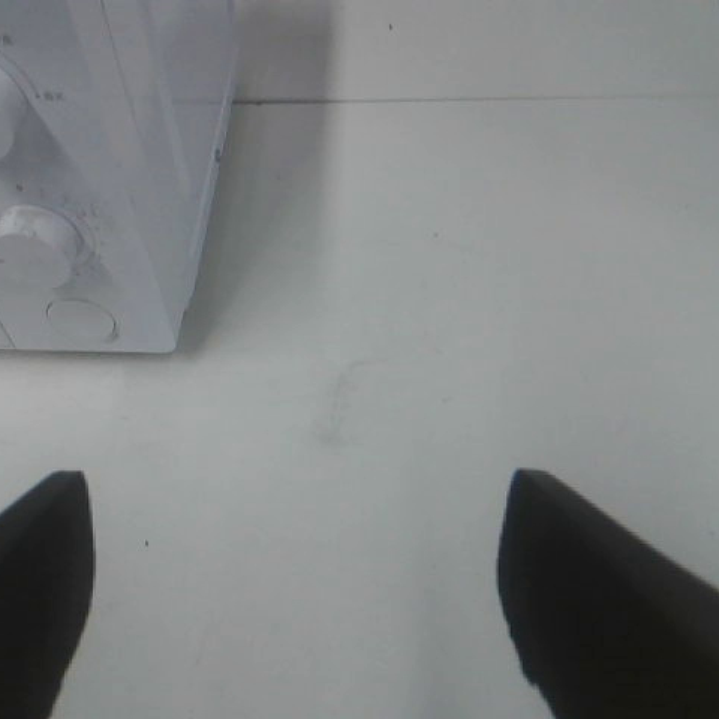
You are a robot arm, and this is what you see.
Q: Does hugging the left side of the frame give more or less clearance from the microwave near (17, 153) than hugging the right side?
A: less
Q: Should a centred tool travel away from or towards the right side of the frame to grab the microwave near (17, 153)?
A: away from
